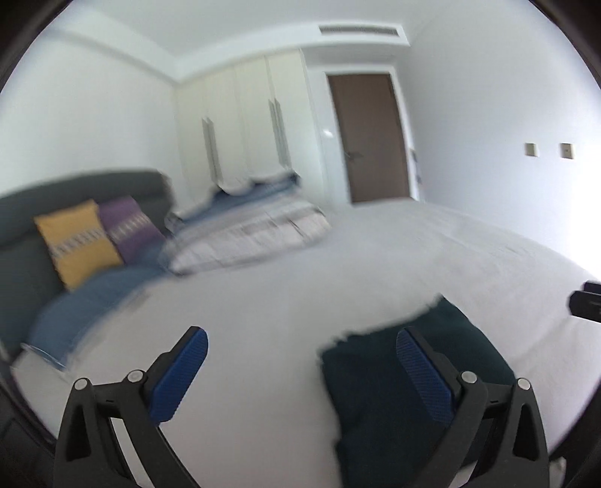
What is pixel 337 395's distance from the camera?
25.0 centimetres

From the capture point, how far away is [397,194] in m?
2.647

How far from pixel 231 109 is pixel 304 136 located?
852 mm

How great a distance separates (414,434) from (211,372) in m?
0.328

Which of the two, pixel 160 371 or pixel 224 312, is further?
pixel 224 312

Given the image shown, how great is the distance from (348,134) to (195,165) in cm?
179.4

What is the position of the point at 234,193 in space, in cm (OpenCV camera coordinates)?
(-31.9, -30.7, 104.5)

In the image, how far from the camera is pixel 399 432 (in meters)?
0.175

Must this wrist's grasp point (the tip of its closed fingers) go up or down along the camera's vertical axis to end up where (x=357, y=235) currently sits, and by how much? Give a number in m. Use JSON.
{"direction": "up", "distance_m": 0.124}

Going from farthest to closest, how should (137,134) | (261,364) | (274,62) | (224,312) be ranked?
(274,62) > (137,134) > (224,312) > (261,364)

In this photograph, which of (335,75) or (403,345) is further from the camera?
(335,75)

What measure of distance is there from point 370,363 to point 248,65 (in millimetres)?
2748

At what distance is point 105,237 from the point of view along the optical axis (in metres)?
0.921

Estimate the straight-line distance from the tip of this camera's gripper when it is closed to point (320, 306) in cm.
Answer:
37.3

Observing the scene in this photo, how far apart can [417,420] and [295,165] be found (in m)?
2.312

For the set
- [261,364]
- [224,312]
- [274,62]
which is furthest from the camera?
[274,62]

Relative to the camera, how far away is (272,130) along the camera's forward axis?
2.075 m

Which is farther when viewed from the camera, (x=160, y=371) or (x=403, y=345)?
(x=403, y=345)

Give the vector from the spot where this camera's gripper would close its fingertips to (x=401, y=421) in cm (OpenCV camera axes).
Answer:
(11.0, 14.5, 5.8)

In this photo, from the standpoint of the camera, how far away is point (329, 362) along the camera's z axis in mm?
310

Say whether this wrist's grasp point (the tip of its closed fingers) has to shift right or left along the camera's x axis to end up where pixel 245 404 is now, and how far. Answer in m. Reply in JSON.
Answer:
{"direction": "left", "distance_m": 0.079}

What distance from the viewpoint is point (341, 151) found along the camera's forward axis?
252.2 cm

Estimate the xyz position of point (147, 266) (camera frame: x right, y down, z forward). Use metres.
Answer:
(-0.788, 0.045, 0.993)

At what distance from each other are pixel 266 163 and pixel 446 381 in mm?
2386

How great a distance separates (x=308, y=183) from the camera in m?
2.270

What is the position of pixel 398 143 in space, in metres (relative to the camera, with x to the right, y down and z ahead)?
(1.226, -1.435, 2.469)

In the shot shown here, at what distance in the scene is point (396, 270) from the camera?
0.571m
